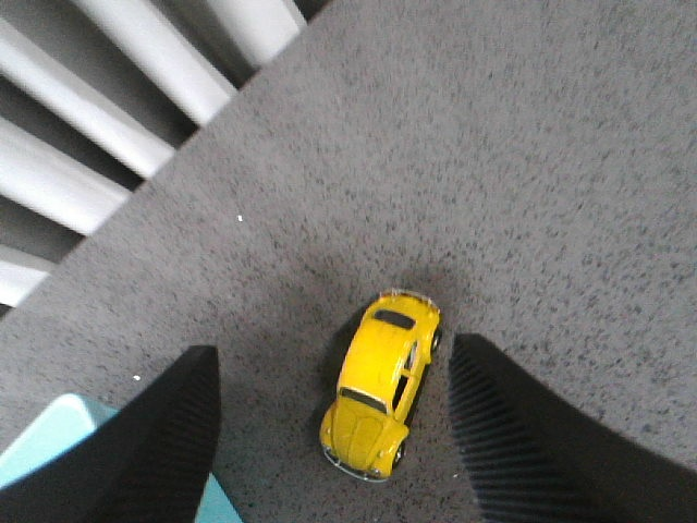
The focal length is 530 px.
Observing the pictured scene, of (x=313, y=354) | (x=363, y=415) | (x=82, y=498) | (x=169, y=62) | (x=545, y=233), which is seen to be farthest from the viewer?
(x=169, y=62)

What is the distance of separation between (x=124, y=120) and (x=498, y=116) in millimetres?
310

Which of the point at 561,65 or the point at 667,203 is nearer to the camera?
the point at 667,203

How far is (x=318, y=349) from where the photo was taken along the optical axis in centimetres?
38.5

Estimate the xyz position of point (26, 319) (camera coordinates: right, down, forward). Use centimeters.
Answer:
(-30.0, 7.6, 50.0)

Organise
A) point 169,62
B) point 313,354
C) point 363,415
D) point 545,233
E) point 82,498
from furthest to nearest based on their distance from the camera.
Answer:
point 169,62, point 313,354, point 545,233, point 363,415, point 82,498

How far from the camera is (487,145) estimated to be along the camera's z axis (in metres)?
0.400

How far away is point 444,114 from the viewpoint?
0.424 meters

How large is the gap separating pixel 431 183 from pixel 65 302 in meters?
0.348

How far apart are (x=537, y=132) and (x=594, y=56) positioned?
7.4cm

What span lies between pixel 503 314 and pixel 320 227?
6.17 inches

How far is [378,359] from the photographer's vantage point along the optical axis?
0.317 metres

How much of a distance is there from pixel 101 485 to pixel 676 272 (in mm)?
341

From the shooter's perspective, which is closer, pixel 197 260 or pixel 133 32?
pixel 133 32

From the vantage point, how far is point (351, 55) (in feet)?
1.592

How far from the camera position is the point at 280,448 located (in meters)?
0.367

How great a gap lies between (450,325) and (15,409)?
38.3 cm

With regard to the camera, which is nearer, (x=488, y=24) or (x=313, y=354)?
(x=313, y=354)

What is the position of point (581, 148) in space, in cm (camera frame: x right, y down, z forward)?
(16.0, -6.1, 37.2)

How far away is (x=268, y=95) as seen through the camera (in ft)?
1.648

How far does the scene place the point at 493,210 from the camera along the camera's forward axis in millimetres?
378

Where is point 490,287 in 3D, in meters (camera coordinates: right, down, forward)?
(0.094, 0.033, 0.357)

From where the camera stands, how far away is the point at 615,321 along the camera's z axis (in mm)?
323
